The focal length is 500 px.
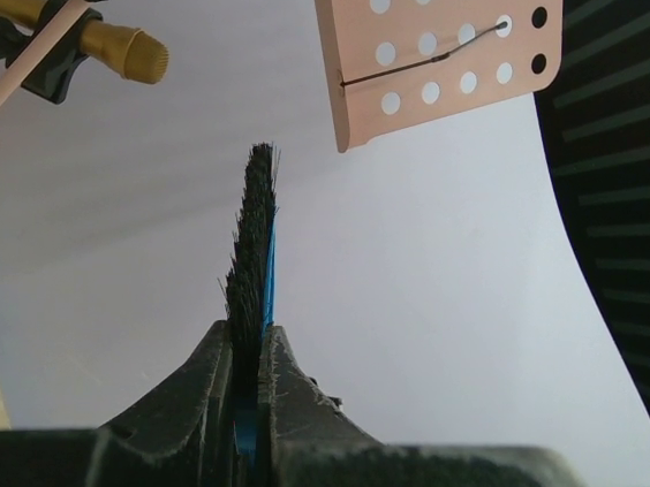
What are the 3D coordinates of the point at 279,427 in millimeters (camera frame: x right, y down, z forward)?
(-7, 29, 76)

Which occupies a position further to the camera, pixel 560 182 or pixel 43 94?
pixel 560 182

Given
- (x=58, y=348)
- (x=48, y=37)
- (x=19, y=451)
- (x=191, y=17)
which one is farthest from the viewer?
(x=191, y=17)

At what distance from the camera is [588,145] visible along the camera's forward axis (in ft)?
7.07

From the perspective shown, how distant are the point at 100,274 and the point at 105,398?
184mm

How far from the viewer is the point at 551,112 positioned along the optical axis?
225.7 centimetres

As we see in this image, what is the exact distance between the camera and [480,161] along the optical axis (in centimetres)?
83.2

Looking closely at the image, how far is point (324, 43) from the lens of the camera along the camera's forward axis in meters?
0.41

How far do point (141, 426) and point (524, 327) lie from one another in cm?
84.2

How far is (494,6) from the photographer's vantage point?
47.1 centimetres

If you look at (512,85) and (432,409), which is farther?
(432,409)

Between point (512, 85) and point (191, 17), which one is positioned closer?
point (512, 85)

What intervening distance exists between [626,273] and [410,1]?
213.7cm

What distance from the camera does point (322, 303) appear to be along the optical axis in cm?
73.7

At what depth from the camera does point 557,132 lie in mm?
2264

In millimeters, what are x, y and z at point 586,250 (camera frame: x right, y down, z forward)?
(1154, 33, 2320)

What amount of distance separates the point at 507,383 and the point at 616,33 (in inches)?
65.66

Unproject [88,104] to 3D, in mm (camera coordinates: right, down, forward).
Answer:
(-330, -194, 661)

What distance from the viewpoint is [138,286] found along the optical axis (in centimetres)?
66.5

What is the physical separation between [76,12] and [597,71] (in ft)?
6.92

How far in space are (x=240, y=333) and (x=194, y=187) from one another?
593 millimetres

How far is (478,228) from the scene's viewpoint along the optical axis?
824 millimetres

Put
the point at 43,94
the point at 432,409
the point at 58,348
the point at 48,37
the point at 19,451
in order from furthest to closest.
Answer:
the point at 432,409, the point at 58,348, the point at 43,94, the point at 48,37, the point at 19,451
